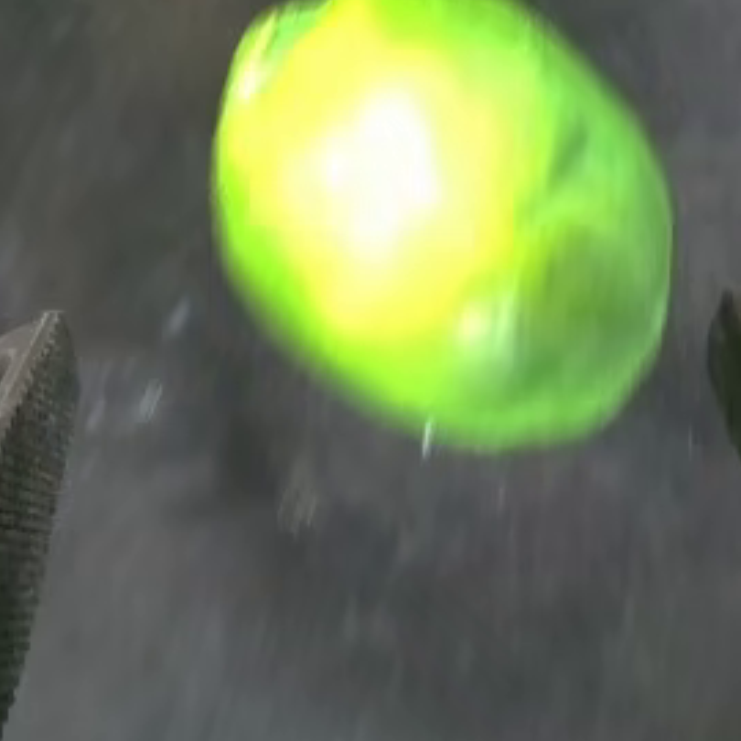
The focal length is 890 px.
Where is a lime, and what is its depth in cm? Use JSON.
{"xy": [440, 201], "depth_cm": 11.8}
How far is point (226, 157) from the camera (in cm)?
13.4
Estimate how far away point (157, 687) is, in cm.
18.1
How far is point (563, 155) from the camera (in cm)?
12.3
